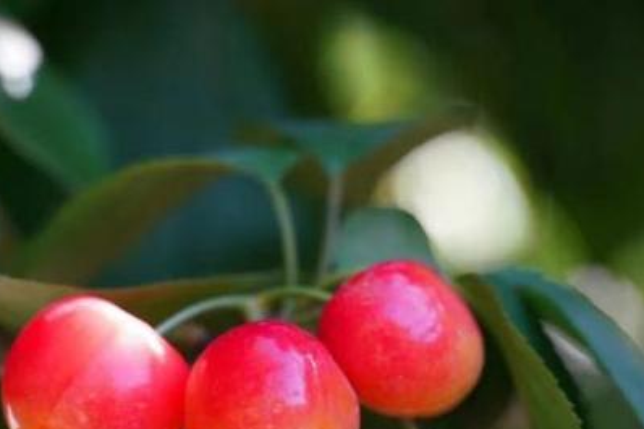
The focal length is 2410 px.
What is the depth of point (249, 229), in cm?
40.4
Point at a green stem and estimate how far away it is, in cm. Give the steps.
Location: (330, 224)
Edge pixels: (321, 282), (338, 174)
Size in pixels = sqrt((338 - 321)**2 + (282 - 174)**2) = 109 px
True size ~ 1.5 cm
Depth = focal length * true size / size in pixels = 2410 * 1.5 / 109 = 33.2 cm
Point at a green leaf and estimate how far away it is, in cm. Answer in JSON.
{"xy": [38, 295], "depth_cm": 29.3}
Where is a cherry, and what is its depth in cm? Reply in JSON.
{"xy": [272, 416], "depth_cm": 26.6}
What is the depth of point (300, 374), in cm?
26.7
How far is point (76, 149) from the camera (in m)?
0.357
